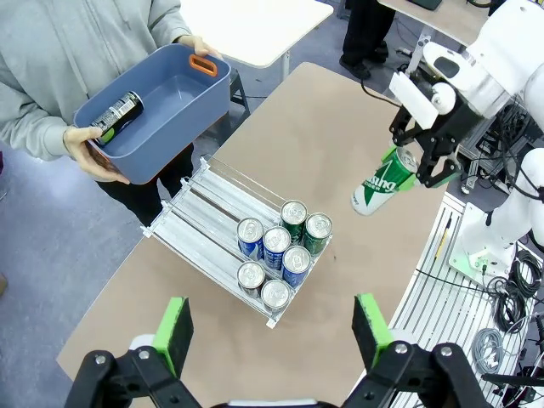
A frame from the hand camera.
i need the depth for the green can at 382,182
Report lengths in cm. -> 46.2 centimetres
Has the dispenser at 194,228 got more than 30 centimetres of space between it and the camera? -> yes
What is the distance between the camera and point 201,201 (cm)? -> 74.0 centimetres
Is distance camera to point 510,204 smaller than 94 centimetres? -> yes
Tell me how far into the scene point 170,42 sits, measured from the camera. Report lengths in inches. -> 24.2 inches
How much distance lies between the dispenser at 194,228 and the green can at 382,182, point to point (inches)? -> 17.5 inches
